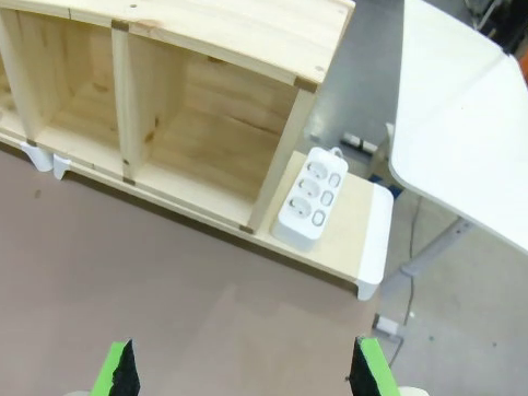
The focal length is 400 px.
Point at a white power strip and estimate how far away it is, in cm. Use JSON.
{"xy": [305, 212], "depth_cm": 56.9}
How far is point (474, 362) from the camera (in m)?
1.59
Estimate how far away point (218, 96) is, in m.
0.61
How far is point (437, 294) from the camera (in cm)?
174.0
